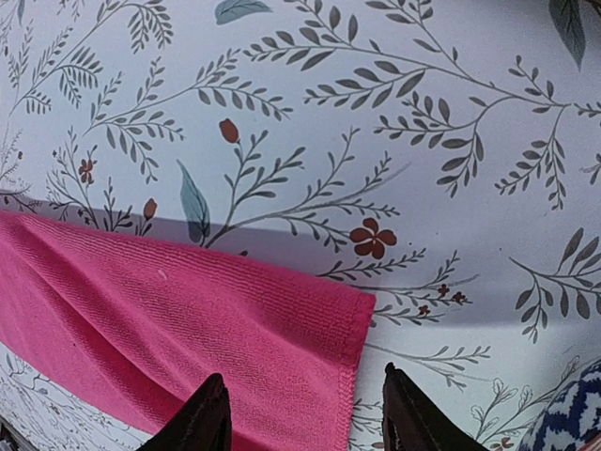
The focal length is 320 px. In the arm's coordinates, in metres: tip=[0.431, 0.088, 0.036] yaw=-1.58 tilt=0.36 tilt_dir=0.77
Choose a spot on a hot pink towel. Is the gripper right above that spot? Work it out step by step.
Hot pink towel: at (128, 319)
Where the gripper would land: (314, 366)
Gap right in the picture ~ -0.095 m
Gap up in the picture ~ -0.001 m
Picture right, in the arm's axes = (cos(yaw), sin(yaw)) = (cos(-1.58), sin(-1.58)) = (-0.009, -1.000)
Picture up, in the arm's axes = (-sin(yaw), cos(yaw)) = (1.000, -0.009)
Move = gap right * picture right + gap up * picture up = -0.095 * (-0.009, -1.000) + (-0.001) * (1.000, -0.009) = (0.000, 0.095) m
Target = tip + move = (0.431, 0.088) + (0.000, 0.095) = (0.431, 0.183) m
Length of the move = sqrt(0.000**2 + 0.095**2) = 0.095 m
Lined up (within 0.02 m)? 0.095 >= 0.02, so no
